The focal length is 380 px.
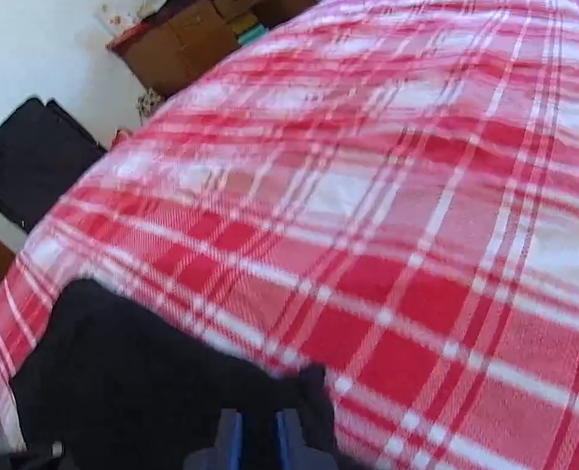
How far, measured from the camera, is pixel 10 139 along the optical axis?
1.526 metres

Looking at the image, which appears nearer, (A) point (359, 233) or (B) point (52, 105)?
(A) point (359, 233)

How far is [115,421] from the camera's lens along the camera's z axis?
0.194 meters

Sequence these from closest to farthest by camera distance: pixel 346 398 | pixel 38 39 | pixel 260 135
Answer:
pixel 346 398
pixel 260 135
pixel 38 39

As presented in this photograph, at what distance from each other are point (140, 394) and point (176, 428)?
38mm

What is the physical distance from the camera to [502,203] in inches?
8.16

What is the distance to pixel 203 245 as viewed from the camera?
291mm

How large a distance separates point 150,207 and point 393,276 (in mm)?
265

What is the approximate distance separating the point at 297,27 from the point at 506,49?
44.5cm

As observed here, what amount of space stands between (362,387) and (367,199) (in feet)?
0.438

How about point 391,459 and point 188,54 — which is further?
point 188,54

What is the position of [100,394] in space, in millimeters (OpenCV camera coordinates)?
(-126, 102, 212)

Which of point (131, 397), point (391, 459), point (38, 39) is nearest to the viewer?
point (391, 459)

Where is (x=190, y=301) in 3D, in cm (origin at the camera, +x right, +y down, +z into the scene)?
(-6.9, 4.5, 25.3)

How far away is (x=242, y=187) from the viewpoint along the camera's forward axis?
327 mm

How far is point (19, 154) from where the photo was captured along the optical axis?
155.7cm

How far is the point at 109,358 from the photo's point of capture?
0.746 ft

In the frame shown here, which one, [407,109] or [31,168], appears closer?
[407,109]

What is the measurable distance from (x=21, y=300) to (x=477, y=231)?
47.6cm

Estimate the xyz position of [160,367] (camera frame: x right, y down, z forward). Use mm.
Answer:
(-78, 78, 206)

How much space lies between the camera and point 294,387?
17.0 cm

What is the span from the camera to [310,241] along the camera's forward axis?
9.79 inches

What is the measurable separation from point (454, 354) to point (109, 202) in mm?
403
